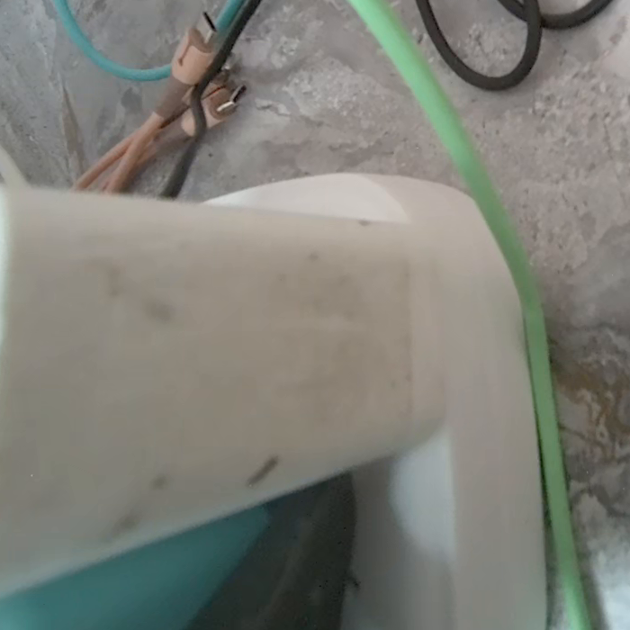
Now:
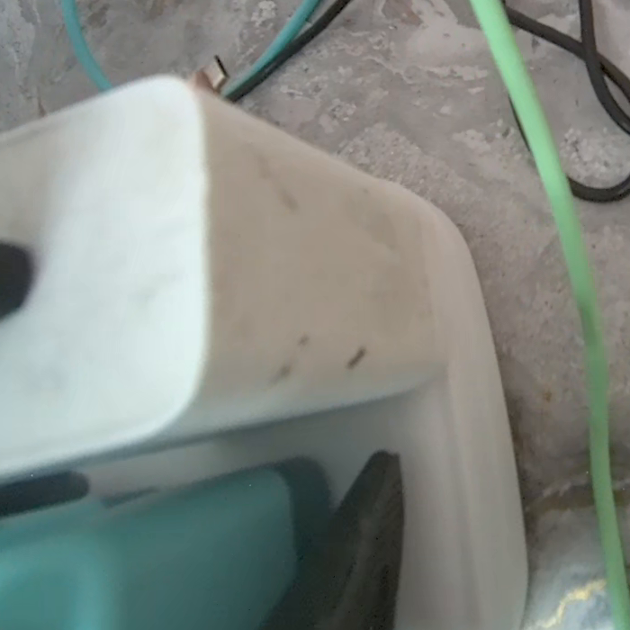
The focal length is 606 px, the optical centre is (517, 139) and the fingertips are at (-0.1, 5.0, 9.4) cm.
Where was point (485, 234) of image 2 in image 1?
[407, 137]
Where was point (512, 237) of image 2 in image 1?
[430, 135]
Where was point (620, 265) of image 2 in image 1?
[520, 145]
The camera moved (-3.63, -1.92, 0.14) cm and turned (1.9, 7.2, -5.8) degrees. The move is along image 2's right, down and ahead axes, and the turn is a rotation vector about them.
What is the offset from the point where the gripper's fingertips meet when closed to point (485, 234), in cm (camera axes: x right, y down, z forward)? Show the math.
Match in image 1: (407, 137)
Lens distortion: small
With the camera's turn undone = (407, 137) rotated by (-1.9, -7.2, 5.8) degrees = (326, 142)
Parallax in x = 326 - 485 = -159 px
Pixels from centre = 326 - 517 = -191 px
Depth = (focal length * move right - pixels from centre * move ahead) / parallax = (606 * (-3.63) - (-191) * 0.14) / (-159) = (-2199.78 - (-26.74)) / (-159) = -2173.04 / (-159) = 13.7 cm
Right of the camera = (x - centre x) * depth / focal length = (485 - 517) * 13.7 / 606 = -0.7 cm
Down from the camera = (y - centre y) * depth / focal length = (234 - 139) * 13.7 / 606 = 2.1 cm
Offset = (right, down, depth) - fingertips = (-0.7, 2.1, 13.7) - (-0.1, 5.0, 9.4) = (-0.6, -2.9, 4.3) cm
Between the fingers? no
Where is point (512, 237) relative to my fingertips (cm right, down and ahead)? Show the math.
Match in image 1: (430, 135)
Lens distortion: small
With the camera's turn undone = (430, 135) rotated by (-1.9, -7.2, 5.8) degrees = (350, 142)
Parallax in x = 350 - 512 = -162 px
Pixels from centre = 350 - 517 = -167 px
Depth = (focal length * move right - pixels from centre * move ahead) / parallax = (606 * (-3.63) - (-167) * 0.14) / (-162) = (-2199.78 - (-23.38)) / (-162) = -2176.4 / (-162) = 13.4 cm
Right of the camera: about -0.1 cm
Down from the camera: about 2.0 cm
Offset = (right, down, depth) - fingertips = (-0.1, 2.0, 13.4) - (-0.1, 5.0, 9.4) = (0.0, -3.0, 4.0) cm
Between the fingers? no
